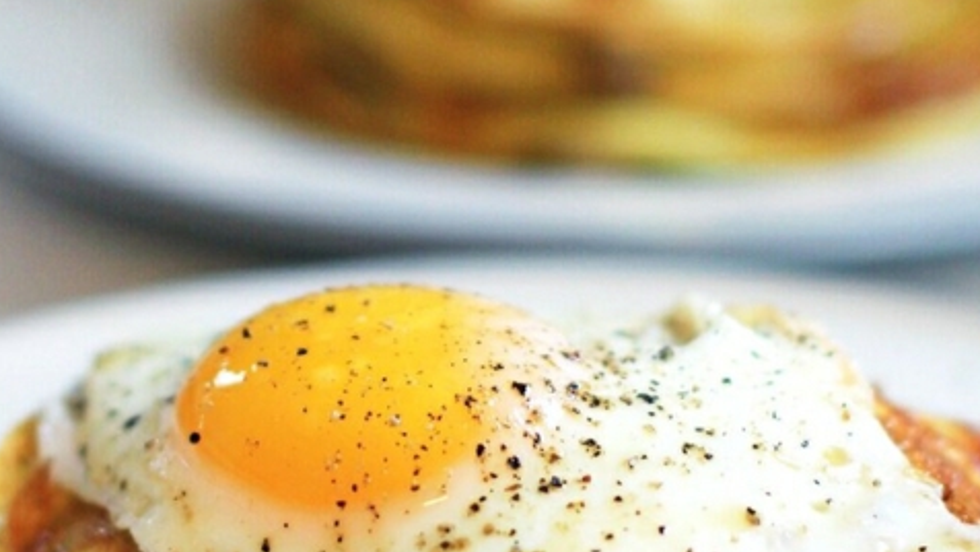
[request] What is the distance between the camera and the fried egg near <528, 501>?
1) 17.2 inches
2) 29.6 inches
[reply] 1
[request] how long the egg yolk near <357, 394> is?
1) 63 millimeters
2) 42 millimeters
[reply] 2
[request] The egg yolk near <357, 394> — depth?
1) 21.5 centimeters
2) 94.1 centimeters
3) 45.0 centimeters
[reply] 3
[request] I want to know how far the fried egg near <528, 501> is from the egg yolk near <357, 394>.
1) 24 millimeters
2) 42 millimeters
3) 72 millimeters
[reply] 1
